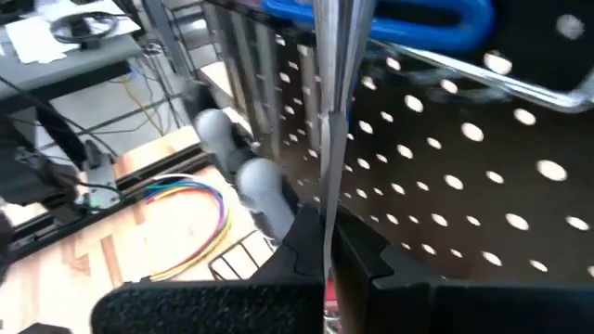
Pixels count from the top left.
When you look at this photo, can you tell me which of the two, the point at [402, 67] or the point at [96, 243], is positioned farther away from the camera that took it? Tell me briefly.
Looks like the point at [96, 243].

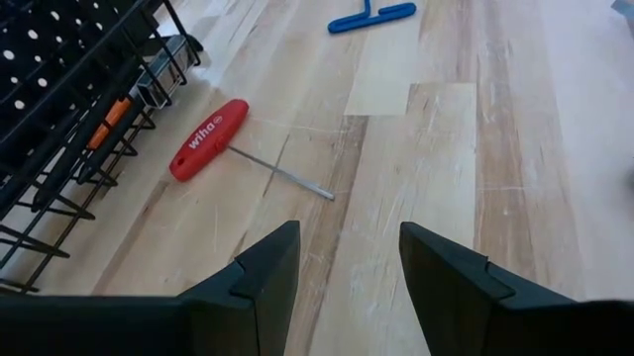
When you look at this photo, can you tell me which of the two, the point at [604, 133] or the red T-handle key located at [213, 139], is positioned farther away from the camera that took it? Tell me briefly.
Looks like the red T-handle key located at [213, 139].

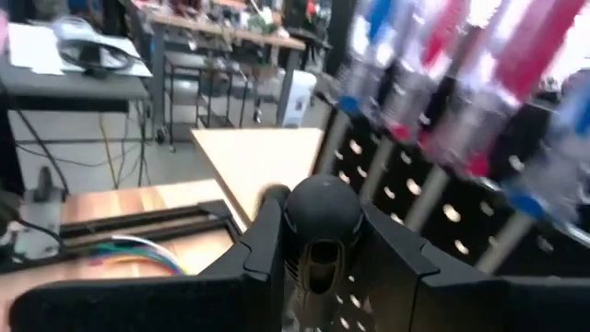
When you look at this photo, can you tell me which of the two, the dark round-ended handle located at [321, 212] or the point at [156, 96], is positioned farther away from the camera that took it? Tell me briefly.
Looks like the point at [156, 96].

